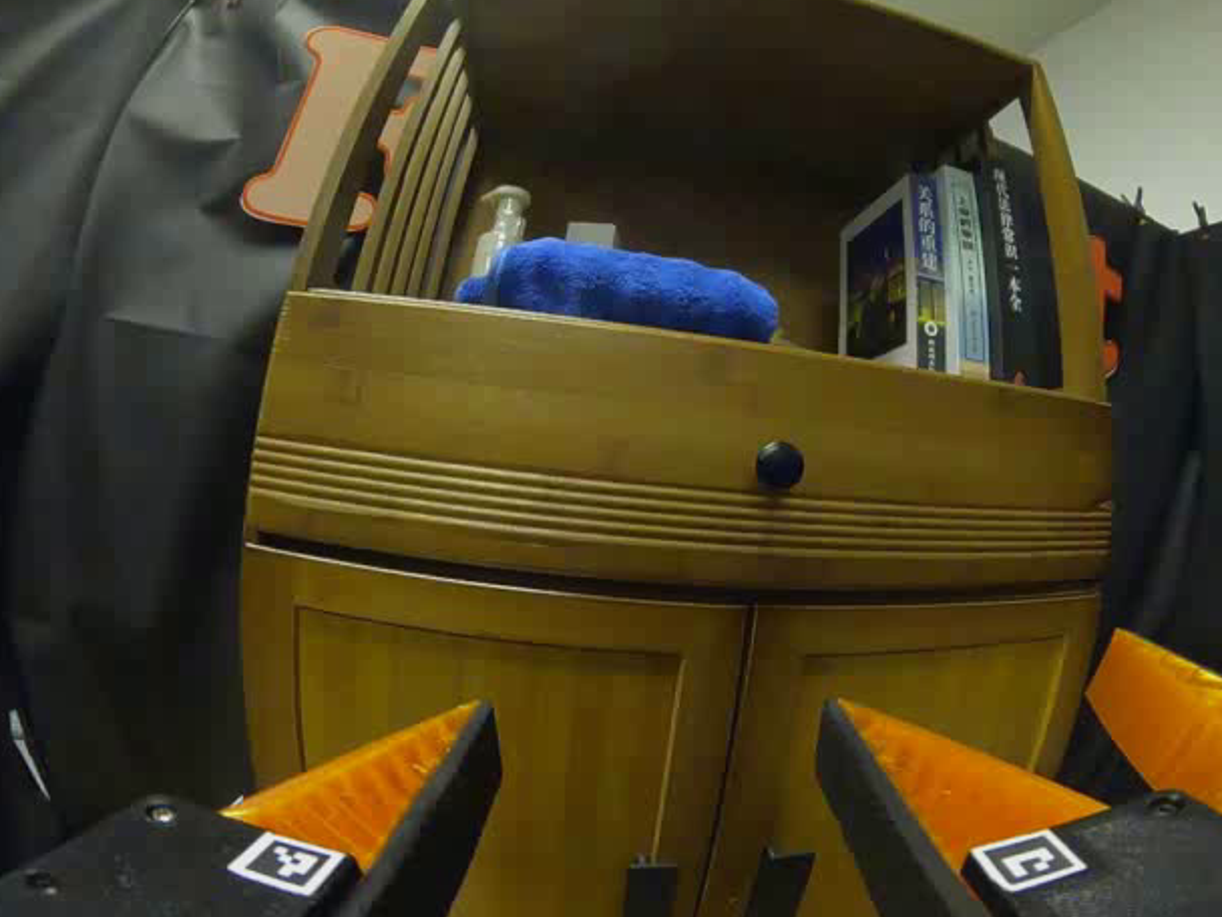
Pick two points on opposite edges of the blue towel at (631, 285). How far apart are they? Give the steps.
Real size ≈ 17.3 cm
Edge pixels: (486, 267), (779, 305)
Apparent size = √((779 − 486)² + (305 − 267)²) = 295 px
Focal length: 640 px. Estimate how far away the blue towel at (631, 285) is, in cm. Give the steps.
Distance from the camera = focal length × real size ÷ apparent size = 640 × 17.3 ÷ 295 = 37.5 cm
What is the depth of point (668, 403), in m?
0.317
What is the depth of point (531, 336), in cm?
31.5
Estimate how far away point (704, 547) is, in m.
0.306
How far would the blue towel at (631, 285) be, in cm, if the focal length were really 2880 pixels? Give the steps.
Distance from the camera = focal length × real size ÷ apparent size = 2880 × 17.3 ÷ 295 = 168.9 cm
